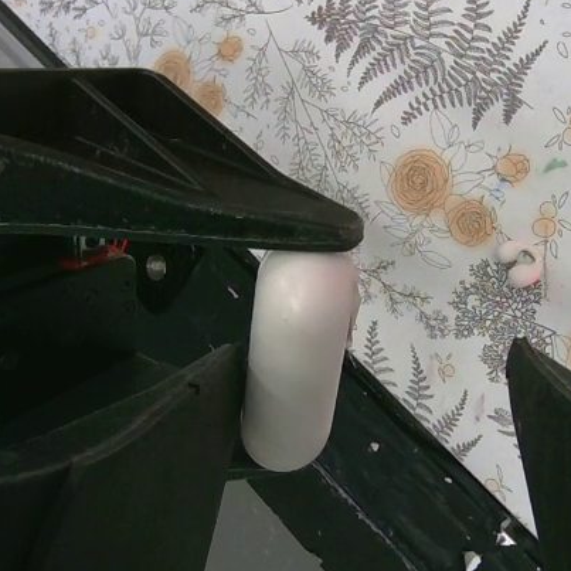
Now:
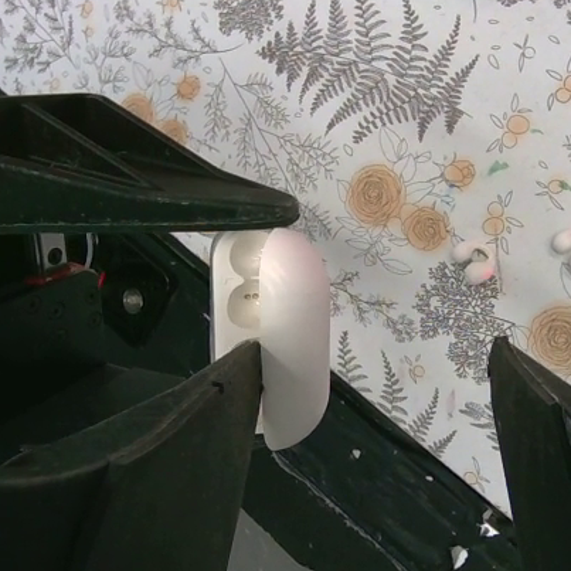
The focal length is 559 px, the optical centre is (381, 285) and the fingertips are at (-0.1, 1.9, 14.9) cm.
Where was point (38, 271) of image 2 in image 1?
[74, 252]
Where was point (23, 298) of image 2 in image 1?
[55, 284]
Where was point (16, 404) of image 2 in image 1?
[40, 392]
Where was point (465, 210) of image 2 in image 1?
[515, 207]
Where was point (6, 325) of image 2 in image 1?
[35, 309]
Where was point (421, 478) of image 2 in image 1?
[440, 479]
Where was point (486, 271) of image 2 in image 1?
[532, 274]
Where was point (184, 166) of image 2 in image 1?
[241, 164]
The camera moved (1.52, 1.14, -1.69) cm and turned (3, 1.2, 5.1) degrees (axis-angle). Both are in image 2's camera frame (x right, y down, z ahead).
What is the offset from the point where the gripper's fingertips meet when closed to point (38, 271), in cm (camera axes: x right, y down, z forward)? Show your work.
Same point in image 1: (74, 252)
Lens distortion: small
With the camera's turn undone = (74, 252) rotated by (-3, -1.2, -5.1) degrees = (58, 309)
Disparity in y = 309 − 271 = 38 px
Pixels from centre = 309 − 285 = 24 px
Depth = (focal length × move down − pixels from centre × move ahead) ÷ disparity = (559 × 1.14 − 24 × (-1.69)) ÷ 38 = (637.26 − (-40.56)) ÷ 38 = 677.82 ÷ 38 = 17.8 cm
Right of the camera ≈ -11.1 cm
Down from the camera ≈ -0.5 cm
Offset = (right, down, depth) − fingertips = (-11.1, -0.5, 17.8) − (-0.1, 1.9, 14.9) = (-11.0, -2.4, 2.9) cm
Between the fingers? no
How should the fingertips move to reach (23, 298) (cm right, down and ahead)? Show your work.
Same point in image 1: (55, 284)
Lens distortion: small
With the camera's turn undone = (55, 284) rotated by (-3, -1.2, -5.1) degrees = (41, 343)
Disparity in y = 343 − 298 = 45 px
Pixels from centre = 343 − 285 = 58 px
Depth = (focal length × move down − pixels from centre × move ahead) ÷ disparity = (559 × 1.14 − 58 × (-1.69)) ÷ 45 = (637.26 − (-98.02)) ÷ 45 = 735.28 ÷ 45 = 16.3 cm
Right of the camera ≈ -10.6 cm
Down from the camera ≈ 0.4 cm
Offset = (right, down, depth) − fingertips = (-10.6, 0.4, 16.3) − (-0.1, 1.9, 14.9) = (-10.5, -1.5, 1.4) cm
Between the fingers? no
